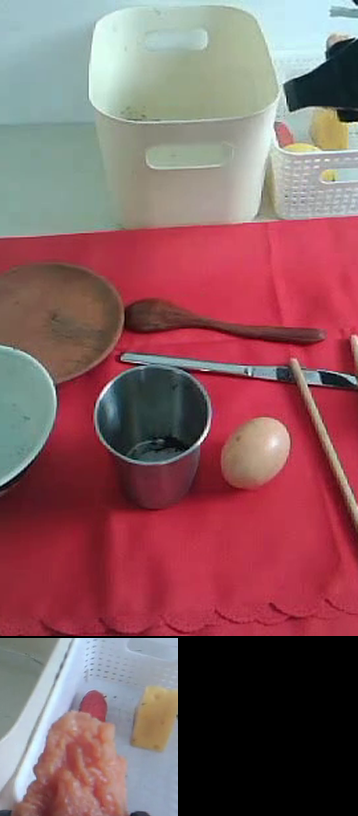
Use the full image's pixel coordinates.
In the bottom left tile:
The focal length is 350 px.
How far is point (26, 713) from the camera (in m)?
0.20
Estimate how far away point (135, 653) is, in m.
0.36
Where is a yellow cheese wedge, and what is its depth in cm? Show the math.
Position in the image: (156, 718)
Edges: (135, 712), (174, 723)
Apparent size = sqrt((174 - 135)^2 + (723 - 712)^2) = 41 px
Real size: about 3.7 cm
Distance = focal length * real size / apparent size = 350 * 3.7 / 41 = 31.6 cm
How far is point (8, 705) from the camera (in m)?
0.37
